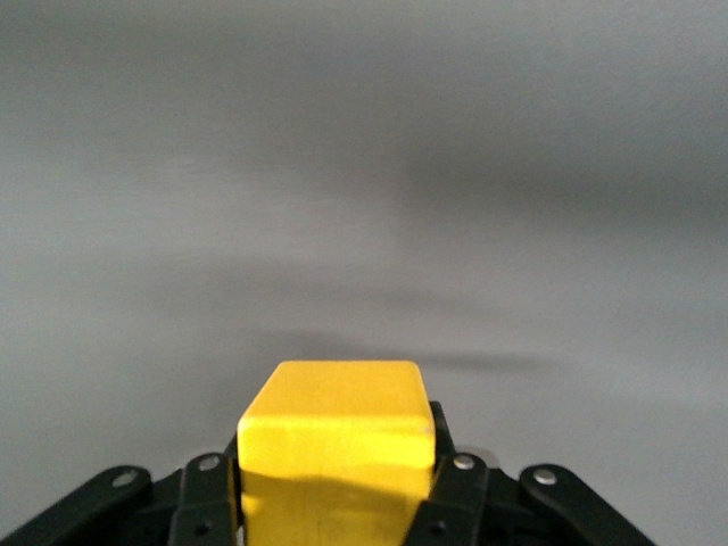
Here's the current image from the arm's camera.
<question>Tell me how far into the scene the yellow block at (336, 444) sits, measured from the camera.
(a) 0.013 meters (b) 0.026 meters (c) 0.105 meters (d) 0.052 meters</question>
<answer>(c)</answer>
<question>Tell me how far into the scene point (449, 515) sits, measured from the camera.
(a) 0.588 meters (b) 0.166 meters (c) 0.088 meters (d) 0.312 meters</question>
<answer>(c)</answer>
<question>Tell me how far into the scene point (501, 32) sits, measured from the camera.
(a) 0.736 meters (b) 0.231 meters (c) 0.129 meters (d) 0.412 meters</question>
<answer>(b)</answer>
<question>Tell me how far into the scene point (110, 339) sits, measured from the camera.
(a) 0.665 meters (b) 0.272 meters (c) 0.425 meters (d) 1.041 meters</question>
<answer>(b)</answer>
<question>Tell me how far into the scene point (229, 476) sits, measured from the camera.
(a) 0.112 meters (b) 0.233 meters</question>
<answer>(a)</answer>
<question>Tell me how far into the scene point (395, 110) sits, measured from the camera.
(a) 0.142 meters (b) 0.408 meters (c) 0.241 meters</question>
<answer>(c)</answer>
